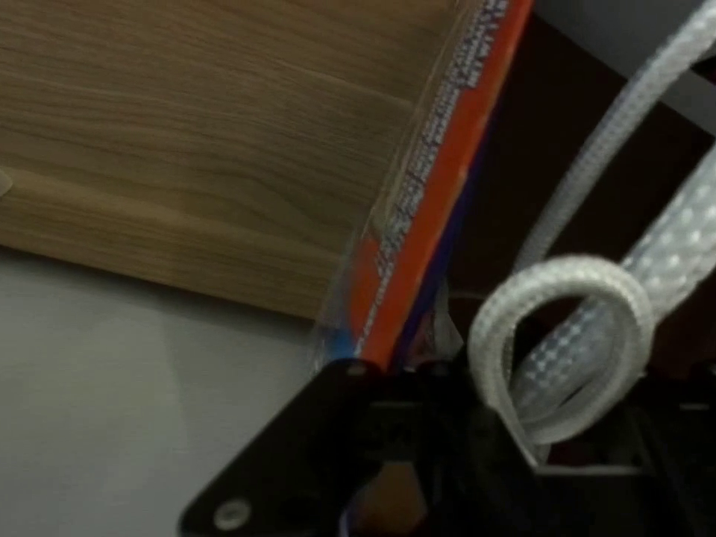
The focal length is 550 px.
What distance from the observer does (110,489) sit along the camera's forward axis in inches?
10.60

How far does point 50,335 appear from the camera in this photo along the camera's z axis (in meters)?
0.350

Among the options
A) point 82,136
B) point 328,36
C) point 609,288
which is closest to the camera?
point 609,288

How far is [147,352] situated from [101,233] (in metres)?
0.083

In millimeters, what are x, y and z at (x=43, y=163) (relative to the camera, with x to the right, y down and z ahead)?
(-192, -64, 355)

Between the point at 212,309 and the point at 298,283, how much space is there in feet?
0.237

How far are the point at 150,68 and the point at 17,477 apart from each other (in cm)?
22.3

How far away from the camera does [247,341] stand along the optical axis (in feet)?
1.273

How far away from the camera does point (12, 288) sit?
0.375 metres

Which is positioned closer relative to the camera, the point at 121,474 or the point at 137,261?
the point at 121,474

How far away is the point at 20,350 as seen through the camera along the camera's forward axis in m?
0.335

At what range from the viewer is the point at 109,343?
1.172 ft

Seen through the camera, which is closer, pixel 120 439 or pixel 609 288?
pixel 609 288

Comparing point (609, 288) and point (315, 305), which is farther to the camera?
point (315, 305)

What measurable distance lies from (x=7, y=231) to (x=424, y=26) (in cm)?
29.5

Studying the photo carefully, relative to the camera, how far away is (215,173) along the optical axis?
0.350 meters

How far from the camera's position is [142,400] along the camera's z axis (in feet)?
1.066

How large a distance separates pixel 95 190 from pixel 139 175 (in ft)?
0.100

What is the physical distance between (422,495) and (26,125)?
1.107ft

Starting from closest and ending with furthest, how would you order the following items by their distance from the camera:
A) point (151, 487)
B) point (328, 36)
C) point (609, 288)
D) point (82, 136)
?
point (609, 288) → point (151, 487) → point (328, 36) → point (82, 136)

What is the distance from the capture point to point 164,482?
27.9cm

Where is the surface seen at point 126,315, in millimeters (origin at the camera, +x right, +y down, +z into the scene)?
(-153, 32, 381)

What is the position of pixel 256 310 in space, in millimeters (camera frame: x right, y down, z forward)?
(-74, 31, 412)
